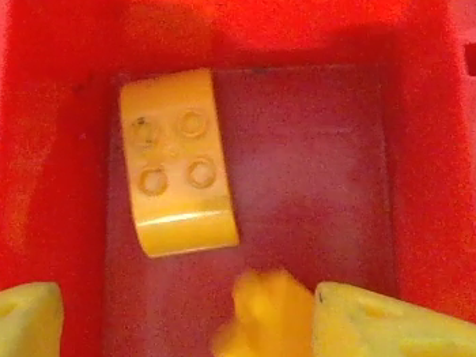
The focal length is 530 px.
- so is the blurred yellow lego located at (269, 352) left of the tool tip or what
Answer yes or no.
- No
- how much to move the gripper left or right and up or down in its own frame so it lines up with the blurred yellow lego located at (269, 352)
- Right: 0.022 m; down: 0.047 m
